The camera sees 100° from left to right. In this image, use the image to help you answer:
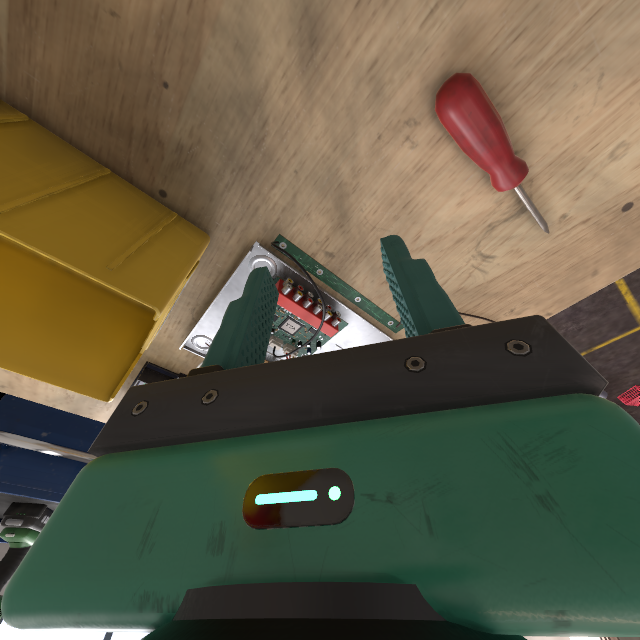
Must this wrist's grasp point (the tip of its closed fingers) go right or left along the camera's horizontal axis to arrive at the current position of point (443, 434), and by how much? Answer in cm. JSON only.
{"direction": "right", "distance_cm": 1.8}

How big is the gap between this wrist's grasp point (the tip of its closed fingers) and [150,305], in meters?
0.122

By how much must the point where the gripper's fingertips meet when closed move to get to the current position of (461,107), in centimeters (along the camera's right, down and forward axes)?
(9.6, -11.9, 3.7)

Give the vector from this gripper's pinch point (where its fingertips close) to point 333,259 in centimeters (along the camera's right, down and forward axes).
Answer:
(1.2, -3.7, 14.4)

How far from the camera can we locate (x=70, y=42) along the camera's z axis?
18.7cm

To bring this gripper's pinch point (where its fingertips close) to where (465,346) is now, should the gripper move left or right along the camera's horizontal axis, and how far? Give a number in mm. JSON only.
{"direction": "right", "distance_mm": 29}

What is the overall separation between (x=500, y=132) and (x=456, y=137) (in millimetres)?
29

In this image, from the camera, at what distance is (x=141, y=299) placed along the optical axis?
0.582 feet

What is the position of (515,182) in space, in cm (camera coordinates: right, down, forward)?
(16.0, -11.3, 21.9)

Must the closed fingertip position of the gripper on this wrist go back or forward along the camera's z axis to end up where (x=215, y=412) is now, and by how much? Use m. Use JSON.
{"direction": "back", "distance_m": 0.086}

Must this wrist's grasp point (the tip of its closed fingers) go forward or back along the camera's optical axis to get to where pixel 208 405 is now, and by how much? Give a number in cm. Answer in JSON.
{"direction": "back", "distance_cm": 8.4}

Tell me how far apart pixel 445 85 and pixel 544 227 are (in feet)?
0.526

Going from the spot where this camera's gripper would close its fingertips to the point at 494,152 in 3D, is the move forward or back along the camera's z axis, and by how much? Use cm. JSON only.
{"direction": "forward", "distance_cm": 5.6}

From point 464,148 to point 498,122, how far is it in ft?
0.080

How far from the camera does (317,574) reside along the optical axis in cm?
3.7

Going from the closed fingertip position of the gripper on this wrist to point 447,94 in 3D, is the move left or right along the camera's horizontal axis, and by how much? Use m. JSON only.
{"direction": "right", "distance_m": 0.086}

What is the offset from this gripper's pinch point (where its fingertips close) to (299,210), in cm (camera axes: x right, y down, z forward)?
(-2.3, -7.7, 11.0)

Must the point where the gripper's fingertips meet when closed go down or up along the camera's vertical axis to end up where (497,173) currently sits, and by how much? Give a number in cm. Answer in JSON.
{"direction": "up", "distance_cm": 9.1}

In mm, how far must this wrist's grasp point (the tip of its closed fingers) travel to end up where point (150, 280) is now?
131

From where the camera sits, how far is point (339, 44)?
0.611 ft
